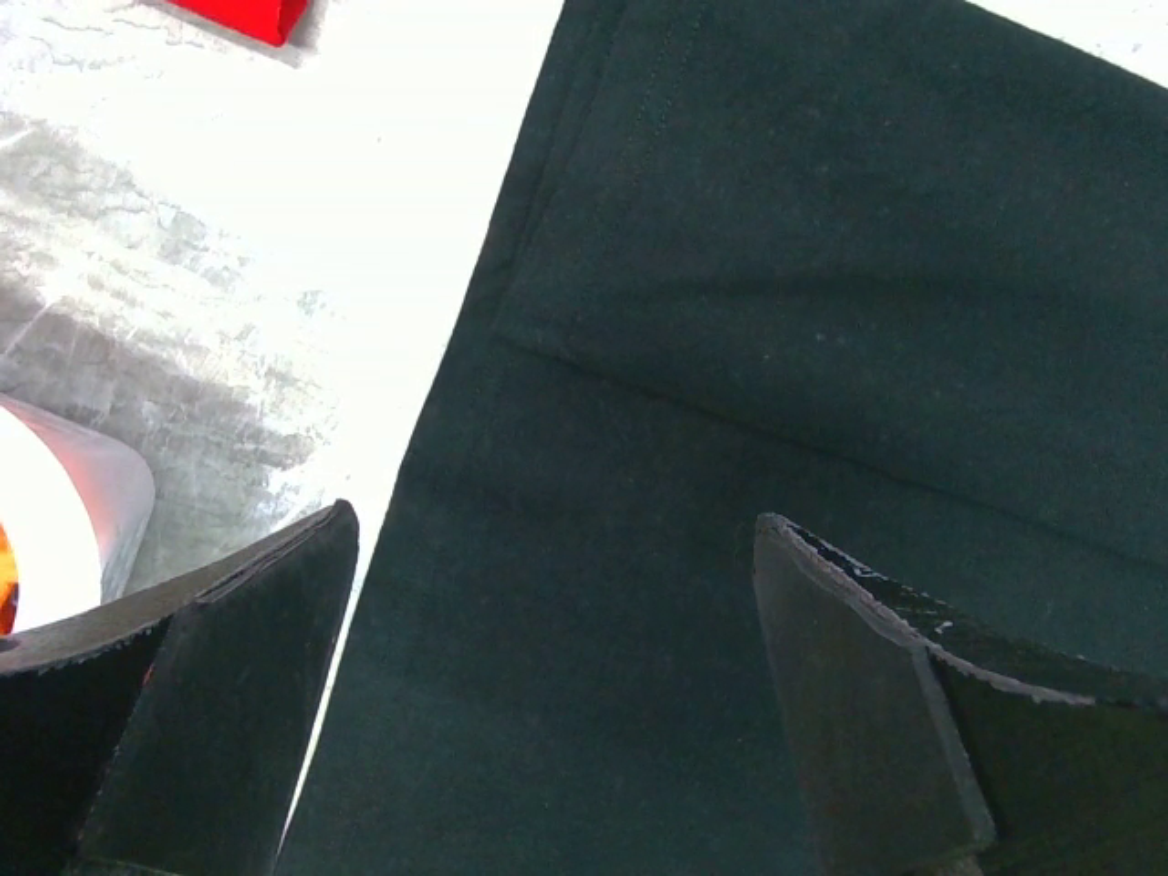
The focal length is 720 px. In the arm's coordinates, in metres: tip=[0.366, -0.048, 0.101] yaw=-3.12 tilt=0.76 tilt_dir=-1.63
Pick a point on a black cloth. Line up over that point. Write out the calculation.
Black cloth: at (825, 260)
Going straight down, the gripper lands at: (544, 462)
Error right in the picture: about 0.089 m
Error up in the picture: about 0.066 m
Picture right, in the arm's axes = (cos(yaw), sin(yaw)) = (cos(-3.12), sin(-3.12)) = (-1.000, -0.022)
Picture up, in the arm's axes = (-sin(yaw), cos(yaw)) = (0.022, -1.000)
Move = error right * picture right + error up * picture up = 0.089 * (-1.000, -0.022) + 0.066 * (0.022, -1.000) = (-0.088, -0.068) m
Goal = tip + move = (0.366, -0.048) + (-0.088, -0.068) = (0.278, -0.116) m
Length of the move = sqrt((-0.088)^2 + (-0.068)^2) = 0.111 m
Lined up to begin with (within 0.02 m)? 0.111 >= 0.02, so no
